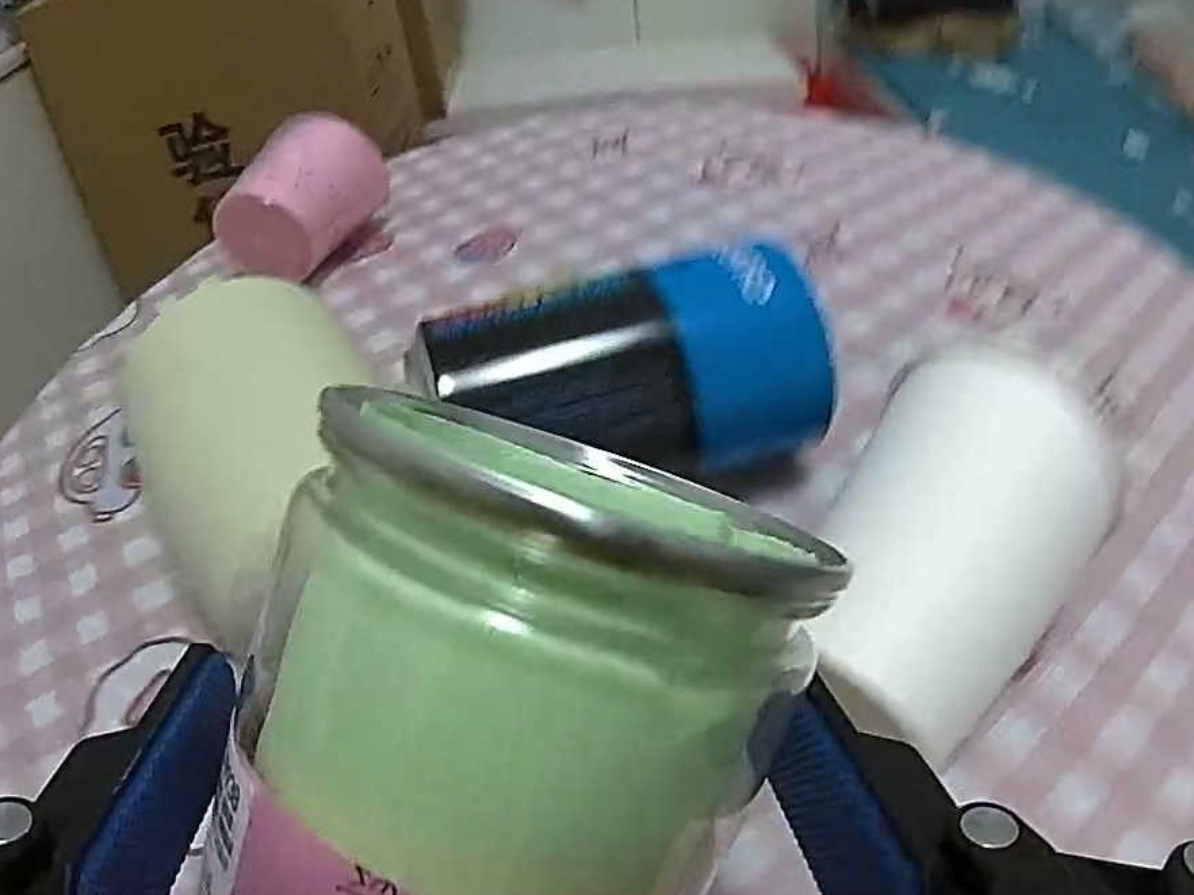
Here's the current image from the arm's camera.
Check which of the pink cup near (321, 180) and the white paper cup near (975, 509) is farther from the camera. the pink cup
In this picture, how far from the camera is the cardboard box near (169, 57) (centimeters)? Maybe 91.7 centimeters.
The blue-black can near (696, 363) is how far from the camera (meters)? Approximately 0.211 meters.
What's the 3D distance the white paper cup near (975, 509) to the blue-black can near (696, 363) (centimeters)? 8.3 centimeters
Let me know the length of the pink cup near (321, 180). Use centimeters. My estimate is 8.7 centimeters.
